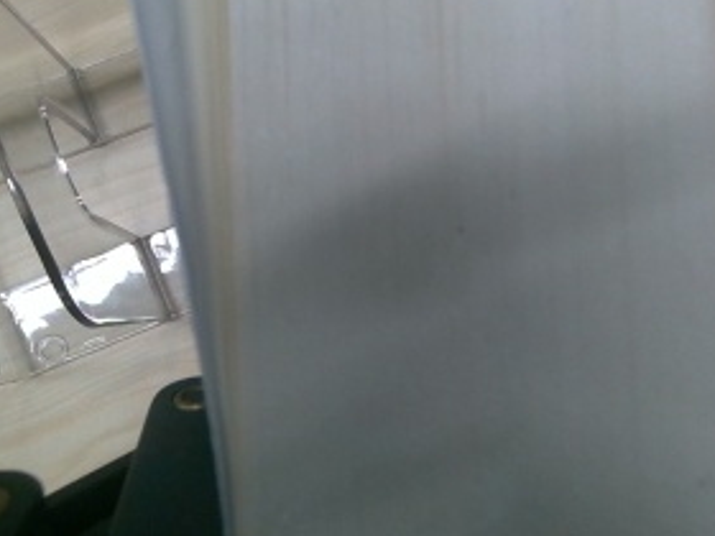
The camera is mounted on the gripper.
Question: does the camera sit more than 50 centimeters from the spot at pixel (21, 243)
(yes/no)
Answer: No

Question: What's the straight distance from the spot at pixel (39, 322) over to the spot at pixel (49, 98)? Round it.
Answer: ~12 centimeters

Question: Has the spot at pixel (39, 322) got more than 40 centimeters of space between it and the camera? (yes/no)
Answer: No

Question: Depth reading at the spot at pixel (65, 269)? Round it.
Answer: ~28 centimeters

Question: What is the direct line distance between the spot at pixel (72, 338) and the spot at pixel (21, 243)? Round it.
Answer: ~6 centimeters

